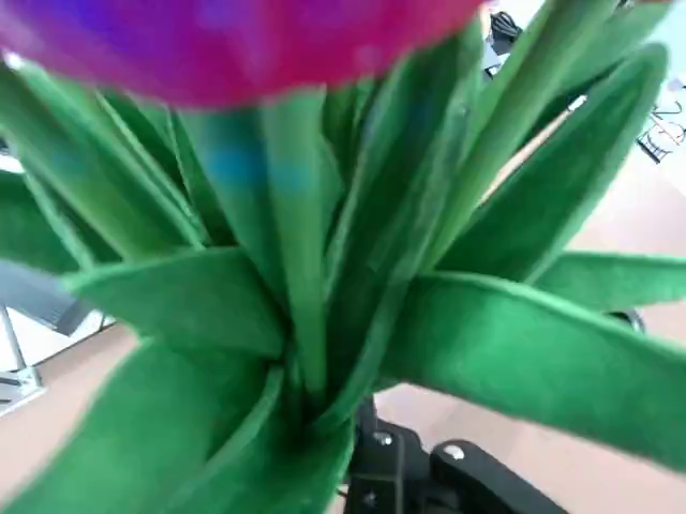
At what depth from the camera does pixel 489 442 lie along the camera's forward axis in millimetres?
622

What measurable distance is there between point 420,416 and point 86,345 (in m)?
0.536

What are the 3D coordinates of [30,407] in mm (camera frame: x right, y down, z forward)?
(-470, 218, 612)

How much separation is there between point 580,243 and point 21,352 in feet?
3.157

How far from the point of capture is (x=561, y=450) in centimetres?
62.1

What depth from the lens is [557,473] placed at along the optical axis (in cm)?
60.9

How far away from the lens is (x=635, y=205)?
0.803 m

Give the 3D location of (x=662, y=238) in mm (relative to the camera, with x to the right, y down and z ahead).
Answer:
(599, -44, 777)

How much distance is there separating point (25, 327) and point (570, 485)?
34.36 inches

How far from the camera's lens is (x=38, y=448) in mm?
591

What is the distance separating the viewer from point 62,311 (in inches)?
24.67

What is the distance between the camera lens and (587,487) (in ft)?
1.978

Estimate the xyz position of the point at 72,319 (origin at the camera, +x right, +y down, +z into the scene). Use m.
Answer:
(-0.431, 0.092, 0.647)

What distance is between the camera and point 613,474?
611mm

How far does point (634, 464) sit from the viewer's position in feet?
2.026
